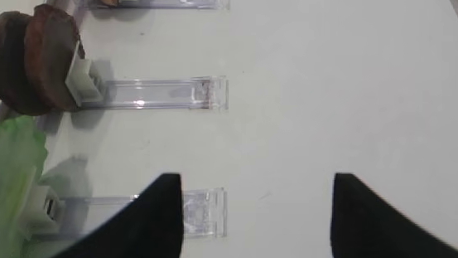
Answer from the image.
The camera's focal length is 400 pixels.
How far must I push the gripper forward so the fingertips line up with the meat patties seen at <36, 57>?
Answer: Roughly 15.9 centimeters ahead of the tips.
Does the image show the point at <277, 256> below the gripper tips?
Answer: Yes.
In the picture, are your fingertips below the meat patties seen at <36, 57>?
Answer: Yes.
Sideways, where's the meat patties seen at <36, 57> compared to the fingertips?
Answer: Maybe 14.4 centimeters to the left.
